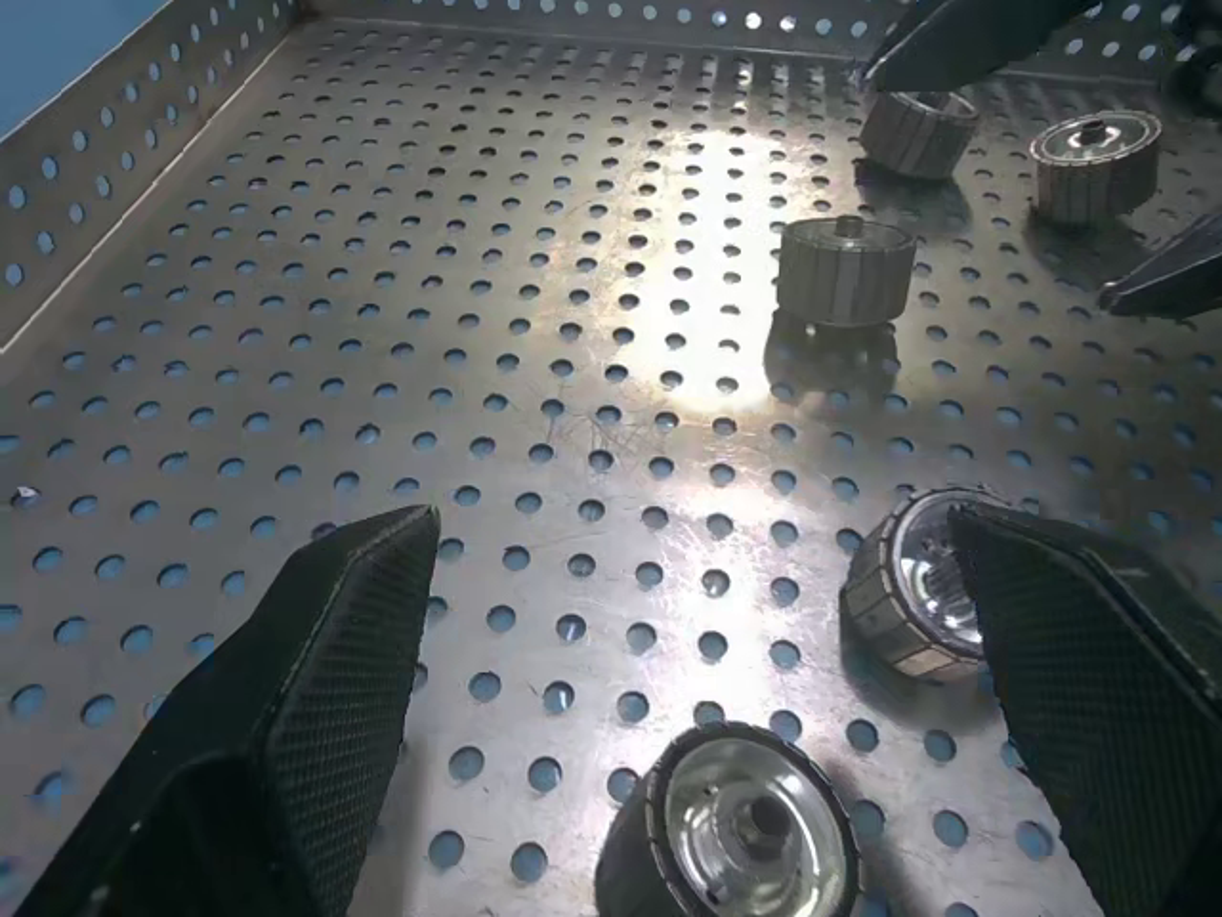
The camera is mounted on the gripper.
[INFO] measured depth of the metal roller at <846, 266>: 19.5 centimetres
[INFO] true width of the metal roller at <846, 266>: 3.5 centimetres
